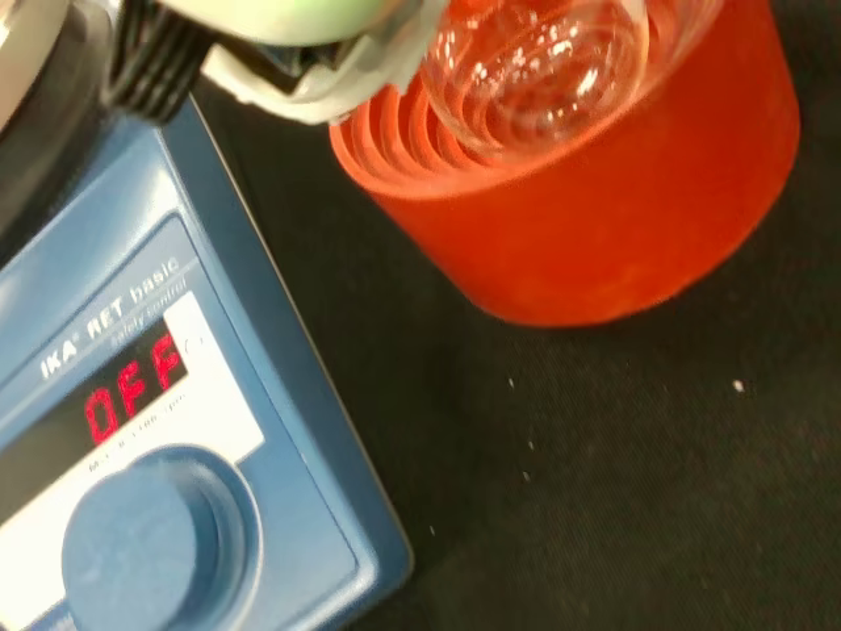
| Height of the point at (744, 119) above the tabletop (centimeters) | 2.5 |
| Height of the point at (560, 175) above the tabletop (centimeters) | 4.5 |
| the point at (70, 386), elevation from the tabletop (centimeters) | 5.1 |
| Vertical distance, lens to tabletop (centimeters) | 14.5 |
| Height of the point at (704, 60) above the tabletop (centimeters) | 4.4 |
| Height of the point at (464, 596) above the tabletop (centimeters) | 0.0 |
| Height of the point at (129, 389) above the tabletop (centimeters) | 4.8 |
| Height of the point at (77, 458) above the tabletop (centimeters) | 4.6 |
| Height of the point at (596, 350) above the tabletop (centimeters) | 0.0 |
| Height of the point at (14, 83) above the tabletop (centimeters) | 8.4 |
